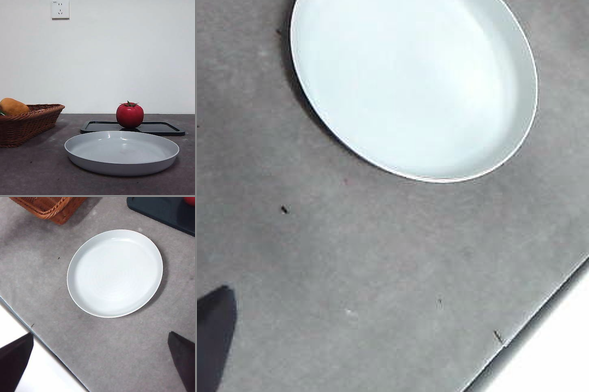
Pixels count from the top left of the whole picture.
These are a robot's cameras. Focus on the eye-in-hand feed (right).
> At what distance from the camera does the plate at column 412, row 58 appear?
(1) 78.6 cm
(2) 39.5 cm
(2)
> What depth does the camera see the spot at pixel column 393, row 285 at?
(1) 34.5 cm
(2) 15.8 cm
(1)
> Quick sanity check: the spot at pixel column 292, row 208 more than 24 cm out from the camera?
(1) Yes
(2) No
(1)
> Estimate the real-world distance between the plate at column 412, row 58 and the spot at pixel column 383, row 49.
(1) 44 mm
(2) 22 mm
(2)
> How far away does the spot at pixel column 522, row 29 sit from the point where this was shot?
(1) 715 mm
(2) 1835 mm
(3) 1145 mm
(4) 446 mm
(4)
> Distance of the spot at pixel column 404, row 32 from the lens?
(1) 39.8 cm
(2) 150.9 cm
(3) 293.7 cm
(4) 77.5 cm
(1)
